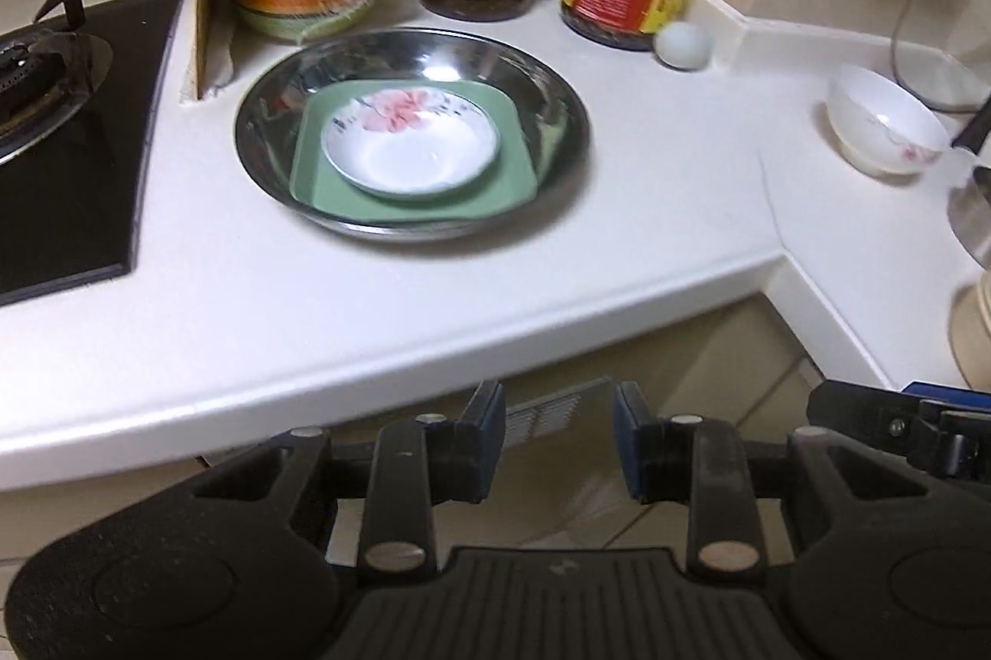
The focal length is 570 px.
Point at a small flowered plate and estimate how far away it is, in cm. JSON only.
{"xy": [417, 142], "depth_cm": 34.5}
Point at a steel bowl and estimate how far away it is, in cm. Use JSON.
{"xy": [553, 114], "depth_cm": 35.3}
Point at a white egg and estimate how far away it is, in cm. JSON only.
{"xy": [680, 45], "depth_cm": 47.8}
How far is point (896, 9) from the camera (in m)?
0.57
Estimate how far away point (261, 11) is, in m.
0.37
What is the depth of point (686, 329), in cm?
42.8
